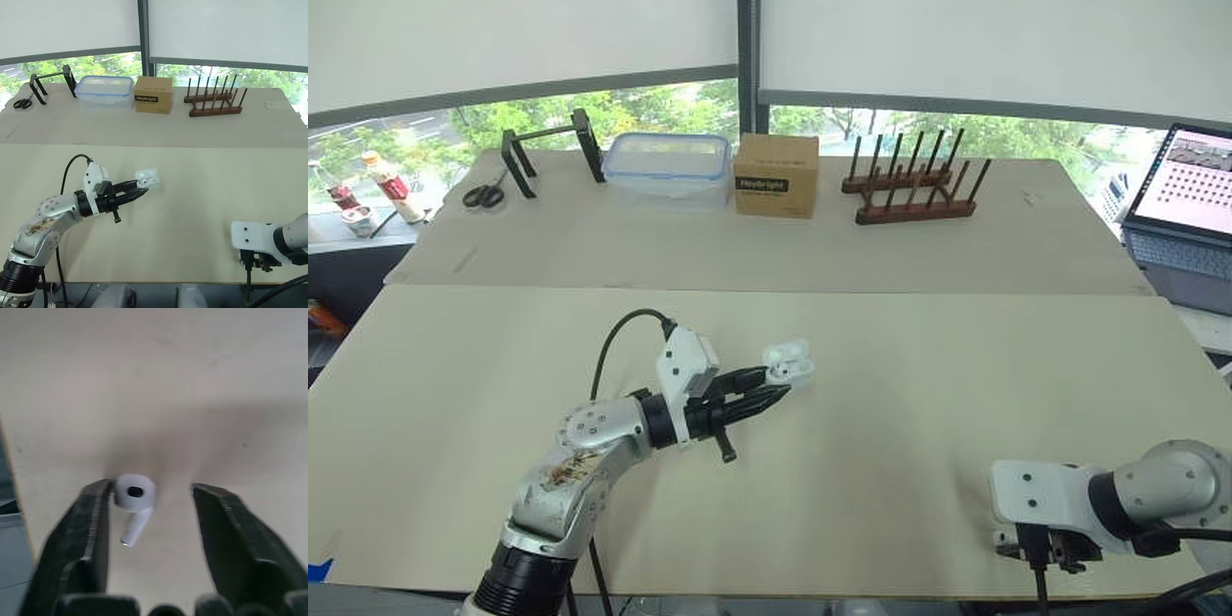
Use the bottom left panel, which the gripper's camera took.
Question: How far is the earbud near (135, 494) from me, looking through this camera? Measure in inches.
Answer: around 3.9 inches

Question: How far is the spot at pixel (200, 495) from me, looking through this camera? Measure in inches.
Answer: around 3.6 inches

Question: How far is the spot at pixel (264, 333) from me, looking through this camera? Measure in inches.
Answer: around 3.6 inches

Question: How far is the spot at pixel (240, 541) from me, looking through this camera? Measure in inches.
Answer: around 2.6 inches

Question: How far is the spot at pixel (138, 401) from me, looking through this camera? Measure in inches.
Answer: around 3.6 inches

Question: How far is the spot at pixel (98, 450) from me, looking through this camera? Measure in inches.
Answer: around 3.8 inches

